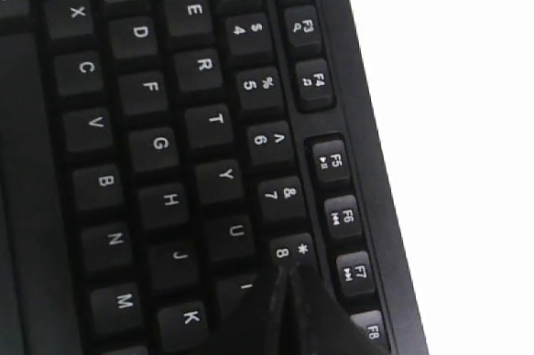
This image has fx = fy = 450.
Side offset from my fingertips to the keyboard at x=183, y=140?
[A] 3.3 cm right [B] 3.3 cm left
[B] 3.3 cm left
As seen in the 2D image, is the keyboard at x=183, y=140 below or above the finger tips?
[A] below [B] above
[B] above
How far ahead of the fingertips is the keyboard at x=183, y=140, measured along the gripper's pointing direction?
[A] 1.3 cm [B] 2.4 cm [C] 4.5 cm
[C] 4.5 cm
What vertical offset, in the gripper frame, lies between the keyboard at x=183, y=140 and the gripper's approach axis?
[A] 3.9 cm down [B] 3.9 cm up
[B] 3.9 cm up
